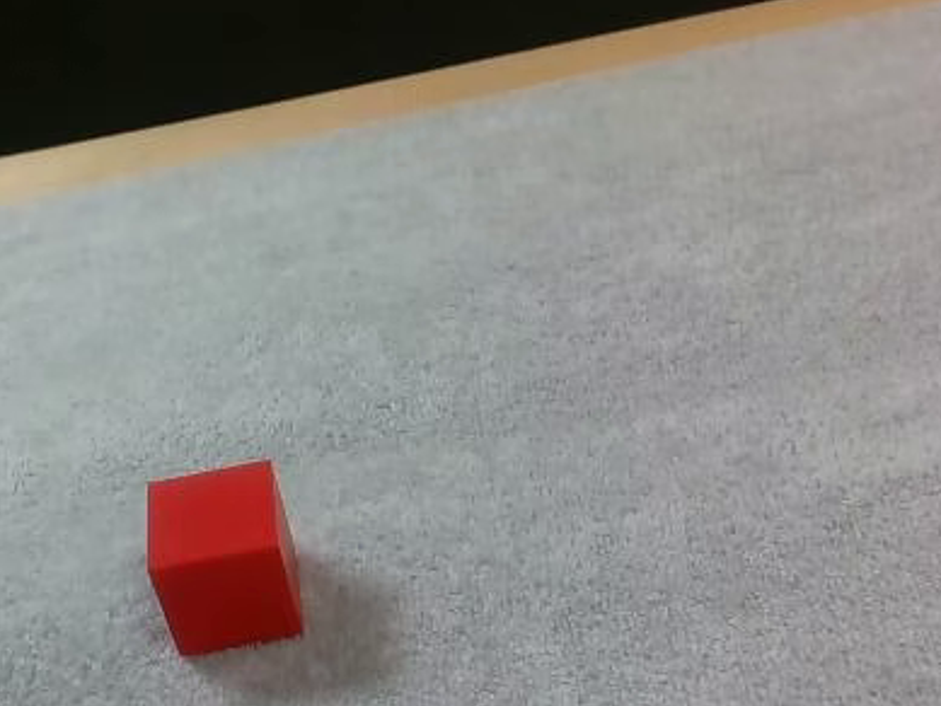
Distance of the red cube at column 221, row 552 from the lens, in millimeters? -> 420 mm.
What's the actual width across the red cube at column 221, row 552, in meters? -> 0.042 m.
